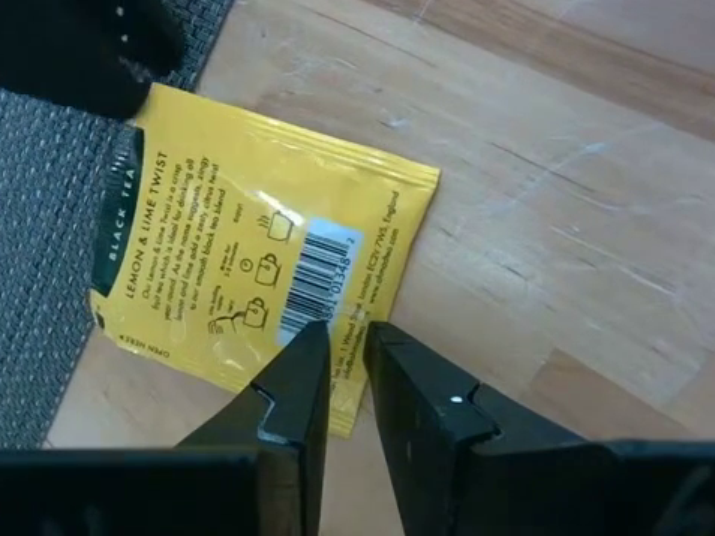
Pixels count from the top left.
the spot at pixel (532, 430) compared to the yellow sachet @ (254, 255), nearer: spot at pixel (532, 430)
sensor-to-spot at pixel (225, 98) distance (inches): 4.9
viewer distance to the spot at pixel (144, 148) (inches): 4.4
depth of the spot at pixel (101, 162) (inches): 5.6
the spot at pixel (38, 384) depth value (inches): 6.3
